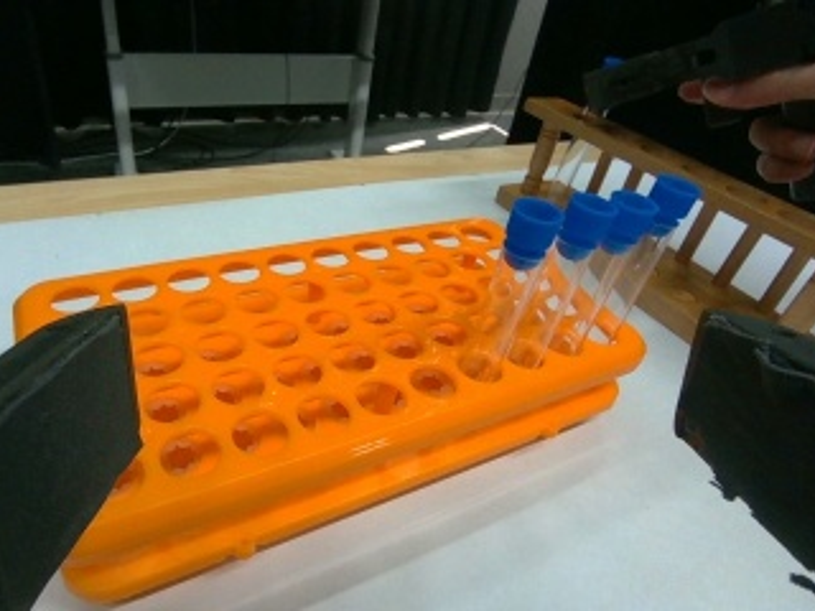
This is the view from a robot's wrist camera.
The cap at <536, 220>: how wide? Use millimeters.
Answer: Looks like 14 mm.
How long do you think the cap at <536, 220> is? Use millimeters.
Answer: I'd say 23 mm.
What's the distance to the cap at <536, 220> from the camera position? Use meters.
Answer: Roughly 0.169 m from the viewpoint.
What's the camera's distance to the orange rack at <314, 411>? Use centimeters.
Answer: About 19.4 cm from the camera.
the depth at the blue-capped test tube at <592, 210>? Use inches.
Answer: It's 7.4 in away.
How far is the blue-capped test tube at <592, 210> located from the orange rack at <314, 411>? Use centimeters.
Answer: It's about 11.8 cm.
